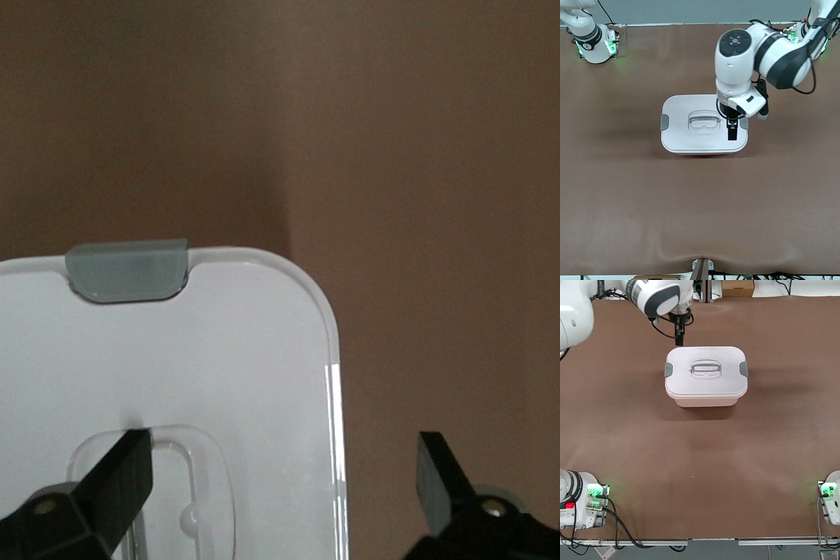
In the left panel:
farther object (the spot at pixel 423,63 | the clip located at 125,268):
the spot at pixel 423,63
the spot at pixel 220,95 / the clip located at 125,268 distance:
22 cm
lens-to-spot at pixel 323,131 distance:
40 cm
distance from camera to the spot at pixel 177,162:
40 cm
distance camera to the spot at pixel 126,125:
39 cm
